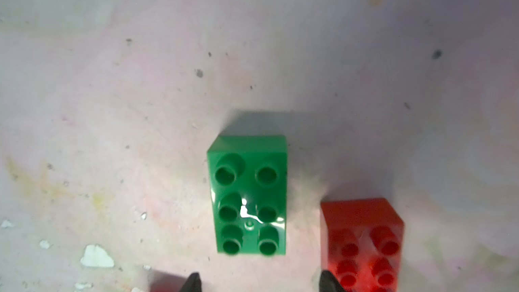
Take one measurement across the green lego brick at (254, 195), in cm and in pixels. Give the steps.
Real size ≈ 3.0 cm
Endpoints: (211, 195), (286, 195)
Size in pixels = 286 - 211 = 75 px
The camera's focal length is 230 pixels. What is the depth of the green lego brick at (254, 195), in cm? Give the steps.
Distance = focal length × real size / size in pixels = 230 × 3.0 / 75 = 9.2 cm
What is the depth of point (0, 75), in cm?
10.4
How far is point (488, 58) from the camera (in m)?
0.088
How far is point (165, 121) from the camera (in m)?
0.106
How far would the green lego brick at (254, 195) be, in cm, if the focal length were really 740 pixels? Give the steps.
Distance = focal length × real size / size in pixels = 740 × 3.0 / 75 = 29.6 cm
